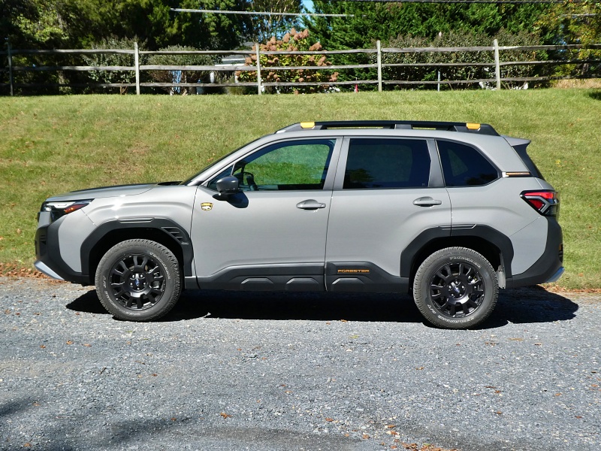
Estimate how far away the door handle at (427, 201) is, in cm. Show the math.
Opposite edges: (412, 201), (441, 201)
Real span ≈ 23.9 cm
Span in pixels = 441 − 412 = 29 px
Focal length ≈ 820 px
Depth = focal length × real span ÷ span in pixels = 820 × 23.9 ÷ 29 = 675.8 cm
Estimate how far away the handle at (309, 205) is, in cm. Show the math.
Opposite edges: (296, 205), (326, 205)
Real span ≈ 24.6 cm
Span in pixels = 326 − 296 = 30 px
Depth = focal length × real span ÷ span in pixels = 820 × 24.6 ÷ 30 = 672.4 cm
